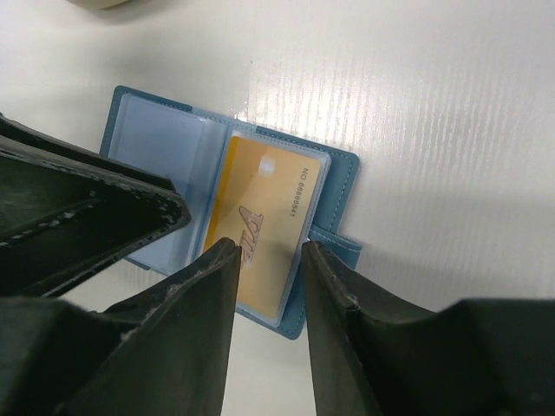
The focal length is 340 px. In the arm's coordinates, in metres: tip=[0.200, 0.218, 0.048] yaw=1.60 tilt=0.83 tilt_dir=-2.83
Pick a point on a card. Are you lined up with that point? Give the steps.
Card: pixel (266, 186)
Spot straight below the gripper: (285, 240)
Offset right in the image ≈ -0.011 m
Offset up in the image ≈ 0.026 m
Image right, in the arm's axes = (cos(yaw), sin(yaw)) = (cos(1.60), sin(1.60)) = (-0.029, 1.000)
Image up, in the arm's axes = (-sin(yaw), cos(yaw)) = (-1.000, -0.029)
Move = offset right * image right + offset up * image up = -0.011 * (-0.029, 1.000) + 0.026 * (-1.000, -0.029) = (-0.026, -0.012) m
Target = tip + move = (0.200, 0.218) + (-0.026, -0.012) = (0.174, 0.206) m
Length of the move = sqrt((-0.026)^2 + (-0.012)^2) = 0.029 m
Lined up (within 0.02 m)? 0.029 >= 0.02, so no
